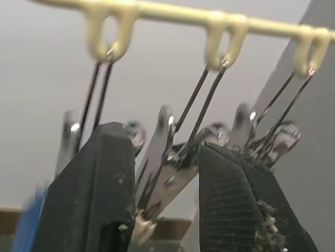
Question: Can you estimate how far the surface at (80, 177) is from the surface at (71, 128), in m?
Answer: Just about 0.086 m.

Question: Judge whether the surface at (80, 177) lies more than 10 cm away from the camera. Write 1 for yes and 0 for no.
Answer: 0

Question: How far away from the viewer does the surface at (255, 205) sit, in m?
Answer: Maybe 0.072 m.

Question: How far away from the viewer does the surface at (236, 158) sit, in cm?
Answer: I'd say 8.8 cm.

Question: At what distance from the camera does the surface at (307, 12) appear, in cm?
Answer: It's 95.6 cm away.

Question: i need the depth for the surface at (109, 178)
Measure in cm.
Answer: 7.3 cm.

